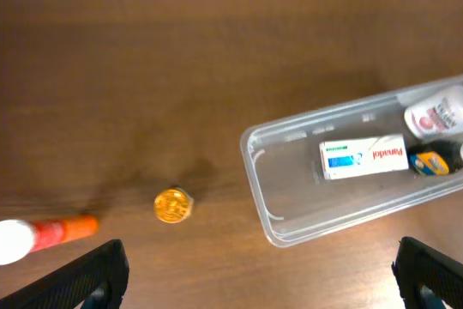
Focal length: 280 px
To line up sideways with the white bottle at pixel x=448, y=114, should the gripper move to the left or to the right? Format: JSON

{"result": "right"}

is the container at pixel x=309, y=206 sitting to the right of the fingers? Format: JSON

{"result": true}

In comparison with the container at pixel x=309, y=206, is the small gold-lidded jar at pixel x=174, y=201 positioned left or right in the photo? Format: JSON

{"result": "left"}

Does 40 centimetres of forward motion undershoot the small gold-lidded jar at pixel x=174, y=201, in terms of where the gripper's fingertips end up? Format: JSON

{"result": false}

